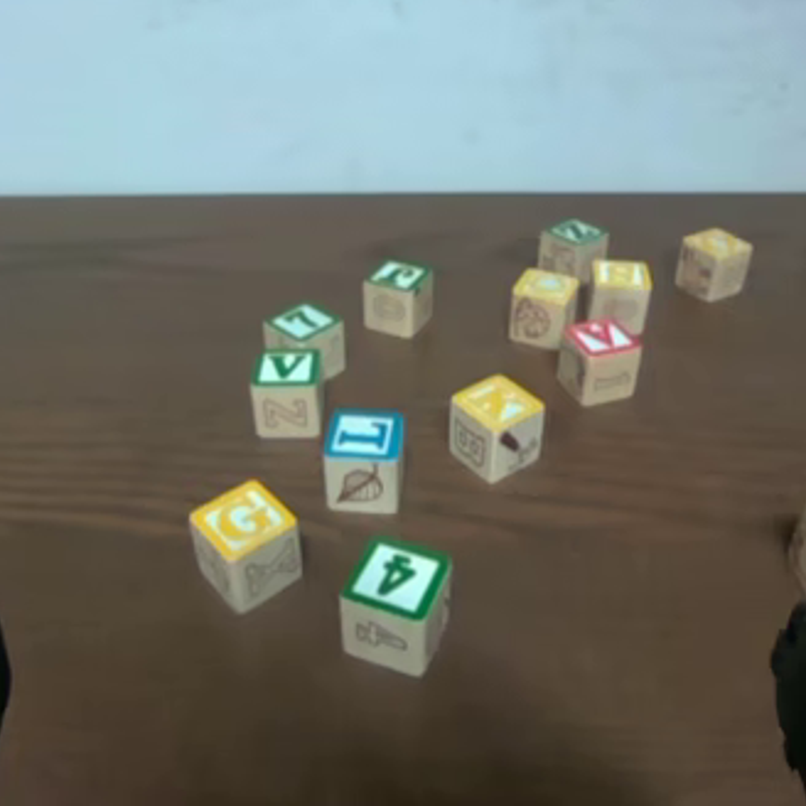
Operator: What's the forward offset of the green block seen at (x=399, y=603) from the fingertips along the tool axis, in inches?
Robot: I'd say 5.1 inches.
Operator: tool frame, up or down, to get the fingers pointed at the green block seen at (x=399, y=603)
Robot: It's down.
